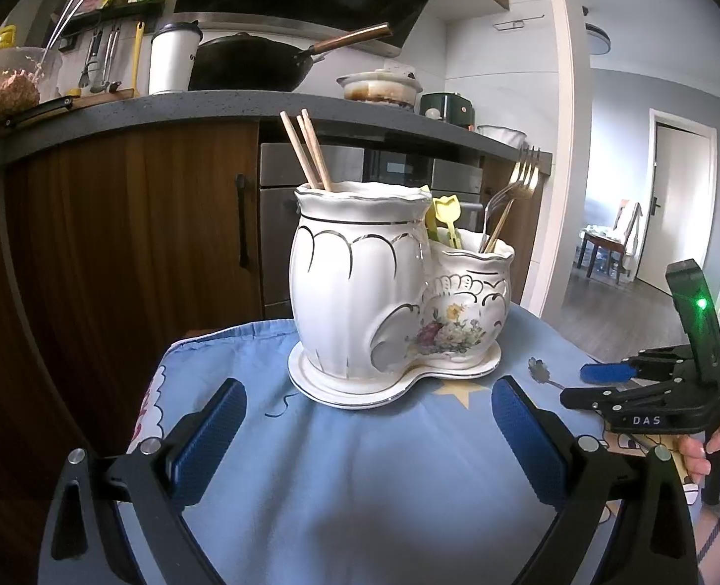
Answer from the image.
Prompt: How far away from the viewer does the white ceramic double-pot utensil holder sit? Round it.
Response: Around 17 cm.

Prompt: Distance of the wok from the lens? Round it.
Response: Looks like 49 cm.

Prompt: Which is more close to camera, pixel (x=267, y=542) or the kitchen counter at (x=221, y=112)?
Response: Pixel (x=267, y=542) is the nearer one.

